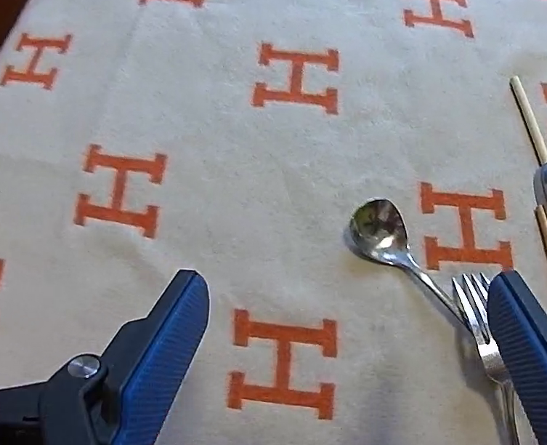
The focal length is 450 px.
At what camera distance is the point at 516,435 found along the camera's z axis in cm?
16.9

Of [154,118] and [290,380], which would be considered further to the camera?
[154,118]

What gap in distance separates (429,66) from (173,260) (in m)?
0.18

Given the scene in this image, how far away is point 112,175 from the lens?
22.2cm

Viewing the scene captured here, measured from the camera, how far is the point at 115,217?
0.704 ft

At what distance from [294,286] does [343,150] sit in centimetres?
7.3

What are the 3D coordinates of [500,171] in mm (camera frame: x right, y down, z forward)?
(120, -25, 214)

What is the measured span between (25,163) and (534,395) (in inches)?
10.03

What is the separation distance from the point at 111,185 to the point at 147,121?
1.56 inches

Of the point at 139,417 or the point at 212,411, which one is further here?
the point at 212,411

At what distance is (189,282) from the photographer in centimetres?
11.6

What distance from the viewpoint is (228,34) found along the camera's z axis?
24.8cm

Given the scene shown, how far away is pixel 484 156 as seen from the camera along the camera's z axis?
0.22 meters

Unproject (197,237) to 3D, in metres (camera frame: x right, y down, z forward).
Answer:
(-0.036, 0.007, 0.210)

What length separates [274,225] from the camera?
21.1 cm

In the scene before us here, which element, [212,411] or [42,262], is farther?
[42,262]

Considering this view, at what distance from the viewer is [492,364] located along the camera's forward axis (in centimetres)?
17.8

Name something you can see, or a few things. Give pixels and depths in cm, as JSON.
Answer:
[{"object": "fork", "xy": [479, 339], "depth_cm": 18.5}]
